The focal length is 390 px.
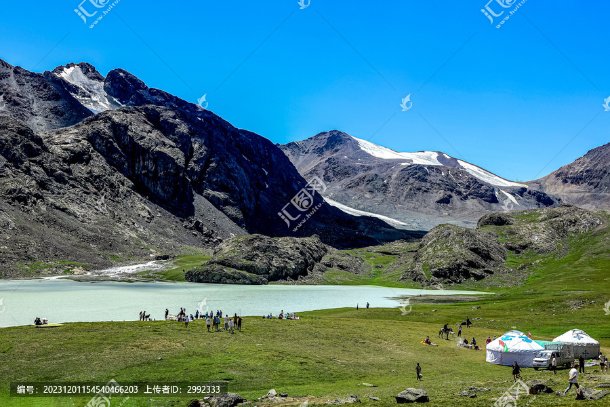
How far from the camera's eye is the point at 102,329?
53.3m

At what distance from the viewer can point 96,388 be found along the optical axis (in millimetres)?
31703

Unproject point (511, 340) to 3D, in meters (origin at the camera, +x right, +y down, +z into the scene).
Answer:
(24.87, 16.45, 46.72)

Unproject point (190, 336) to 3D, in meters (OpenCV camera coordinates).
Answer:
(-15.04, 17.43, 50.75)

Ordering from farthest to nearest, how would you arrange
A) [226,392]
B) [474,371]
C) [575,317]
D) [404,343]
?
1. [575,317]
2. [404,343]
3. [474,371]
4. [226,392]

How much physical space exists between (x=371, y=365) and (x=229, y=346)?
55.1 ft

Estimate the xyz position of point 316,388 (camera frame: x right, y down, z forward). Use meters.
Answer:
(1.04, 16.12, 33.84)

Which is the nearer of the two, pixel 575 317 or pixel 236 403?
pixel 236 403

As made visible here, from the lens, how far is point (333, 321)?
76.9m

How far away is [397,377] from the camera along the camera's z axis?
38781mm

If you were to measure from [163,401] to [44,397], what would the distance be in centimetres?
931

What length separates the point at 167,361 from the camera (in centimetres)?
3956

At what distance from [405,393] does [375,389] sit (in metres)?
6.55

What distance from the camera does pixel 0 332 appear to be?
49.8 m

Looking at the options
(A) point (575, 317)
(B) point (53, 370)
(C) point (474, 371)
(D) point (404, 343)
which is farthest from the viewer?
(A) point (575, 317)

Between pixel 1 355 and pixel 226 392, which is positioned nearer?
pixel 226 392

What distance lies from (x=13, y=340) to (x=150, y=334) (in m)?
14.9

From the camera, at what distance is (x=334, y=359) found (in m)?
44.7

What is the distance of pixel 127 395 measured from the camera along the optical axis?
30359mm

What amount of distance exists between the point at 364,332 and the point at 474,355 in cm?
1725

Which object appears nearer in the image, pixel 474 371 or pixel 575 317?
pixel 474 371

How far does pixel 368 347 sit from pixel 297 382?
19456 millimetres

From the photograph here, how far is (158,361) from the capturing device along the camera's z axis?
39312 mm
